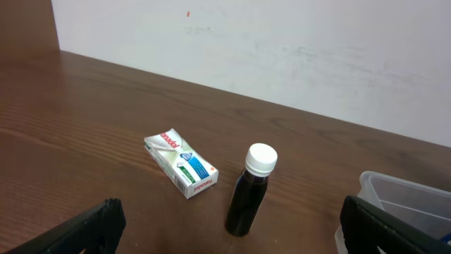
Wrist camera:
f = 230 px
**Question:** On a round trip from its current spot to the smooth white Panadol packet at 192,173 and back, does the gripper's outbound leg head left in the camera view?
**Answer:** Yes

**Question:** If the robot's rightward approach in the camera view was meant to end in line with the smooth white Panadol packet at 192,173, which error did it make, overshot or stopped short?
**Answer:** Overshot

